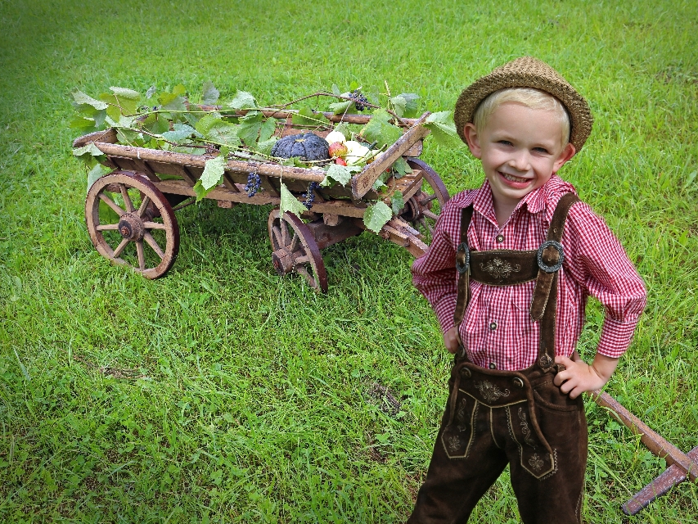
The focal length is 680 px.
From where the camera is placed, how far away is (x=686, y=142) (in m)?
6.01

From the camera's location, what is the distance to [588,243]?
2052mm

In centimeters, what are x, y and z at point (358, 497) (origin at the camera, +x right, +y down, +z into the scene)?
(5, 120, 348)

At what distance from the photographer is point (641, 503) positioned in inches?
127

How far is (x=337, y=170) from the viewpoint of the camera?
13.7 ft

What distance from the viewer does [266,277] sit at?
16.4 ft

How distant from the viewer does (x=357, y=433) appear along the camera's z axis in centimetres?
381

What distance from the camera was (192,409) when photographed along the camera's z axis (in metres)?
4.13

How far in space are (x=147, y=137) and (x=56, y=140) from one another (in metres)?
2.73

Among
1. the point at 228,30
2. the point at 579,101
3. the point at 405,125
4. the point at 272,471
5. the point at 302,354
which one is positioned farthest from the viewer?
the point at 228,30

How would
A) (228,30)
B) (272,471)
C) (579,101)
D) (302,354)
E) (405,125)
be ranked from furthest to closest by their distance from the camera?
(228,30) → (405,125) → (302,354) → (272,471) → (579,101)

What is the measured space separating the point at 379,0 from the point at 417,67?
2.94 meters

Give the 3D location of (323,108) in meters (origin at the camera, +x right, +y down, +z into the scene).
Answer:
(-0.28, -1.68, 7.47)

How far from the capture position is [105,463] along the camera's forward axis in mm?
3842

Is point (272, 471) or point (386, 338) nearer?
point (272, 471)

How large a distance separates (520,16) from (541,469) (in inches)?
327

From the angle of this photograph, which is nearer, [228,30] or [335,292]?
[335,292]

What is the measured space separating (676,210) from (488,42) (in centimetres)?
413

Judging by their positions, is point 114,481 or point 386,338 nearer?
point 114,481

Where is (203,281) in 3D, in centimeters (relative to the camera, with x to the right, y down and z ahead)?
(-107, 14, 505)

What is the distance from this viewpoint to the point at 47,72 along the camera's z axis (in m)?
9.73

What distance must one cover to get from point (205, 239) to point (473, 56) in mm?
4430

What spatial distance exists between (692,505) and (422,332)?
179cm
